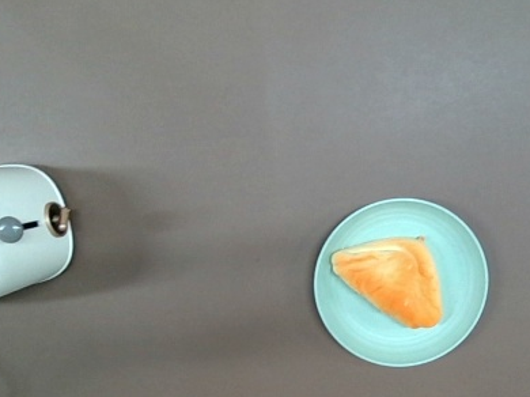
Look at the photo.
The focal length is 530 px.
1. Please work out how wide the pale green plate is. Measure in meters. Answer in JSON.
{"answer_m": 0.202}
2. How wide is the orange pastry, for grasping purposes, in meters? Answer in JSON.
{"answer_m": 0.098}
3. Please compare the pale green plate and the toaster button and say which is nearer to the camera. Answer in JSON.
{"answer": "toaster button"}
